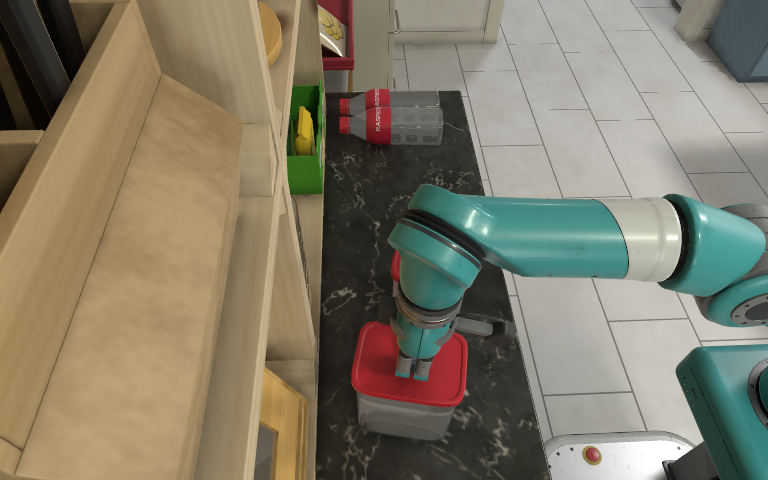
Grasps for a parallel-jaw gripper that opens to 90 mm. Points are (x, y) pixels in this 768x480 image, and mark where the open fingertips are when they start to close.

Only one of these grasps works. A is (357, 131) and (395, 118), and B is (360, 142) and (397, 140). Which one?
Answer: A

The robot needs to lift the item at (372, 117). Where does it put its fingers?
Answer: [[357, 126], [399, 129]]

